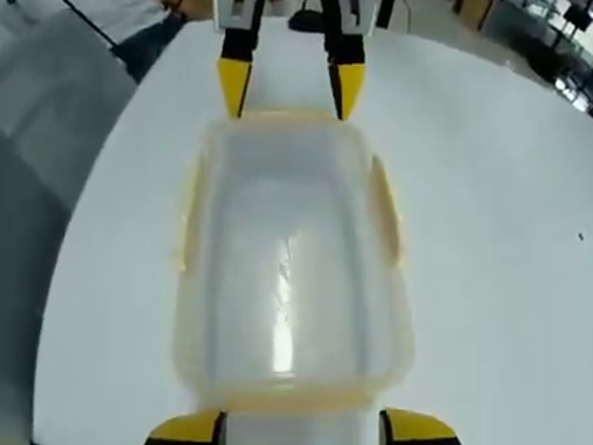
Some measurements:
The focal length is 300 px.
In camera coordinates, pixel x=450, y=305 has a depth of 21.2 centimetres.
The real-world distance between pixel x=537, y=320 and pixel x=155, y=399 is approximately 32.8 centimetres.
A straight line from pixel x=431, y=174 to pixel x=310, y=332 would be 20.3 centimetres long.
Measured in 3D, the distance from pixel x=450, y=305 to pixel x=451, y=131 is 23.5 centimetres.
